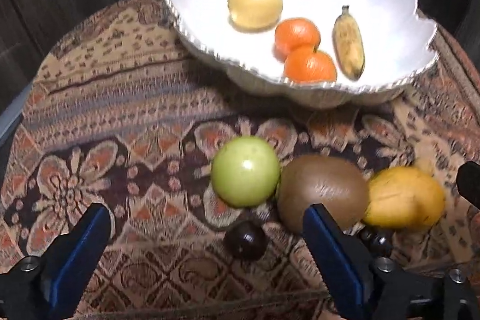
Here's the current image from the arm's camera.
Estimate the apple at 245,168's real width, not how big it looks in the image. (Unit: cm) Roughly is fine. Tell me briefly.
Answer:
Roughly 5 cm.
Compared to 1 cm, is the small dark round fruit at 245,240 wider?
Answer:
yes
